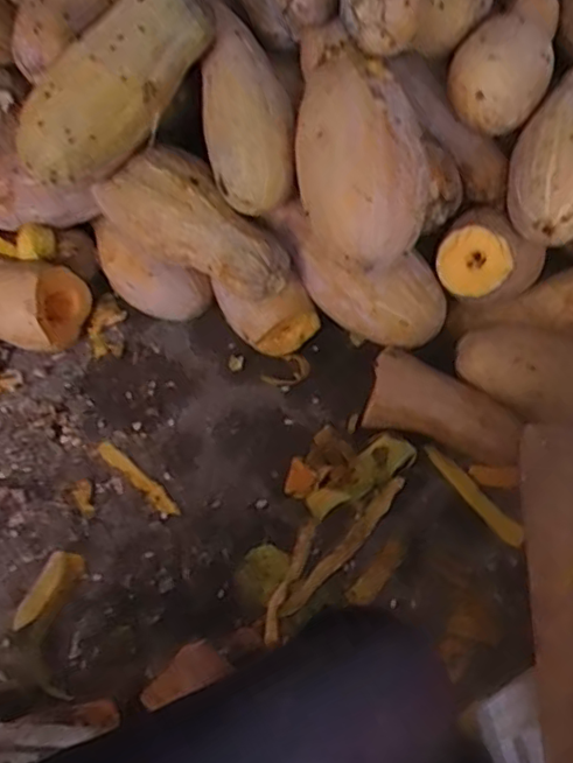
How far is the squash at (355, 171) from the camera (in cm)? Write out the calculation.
Opposite edges: (344, 48), (381, 269)
True size ≈ 26.2 cm
Size in the image = √((381 - 344)² + (269 - 48)²) = 224 px
Focal length ≈ 680 px
Distance from the camera = focal length · true size / size in the image = 680 · 26.2 / 224 = 79.5 cm
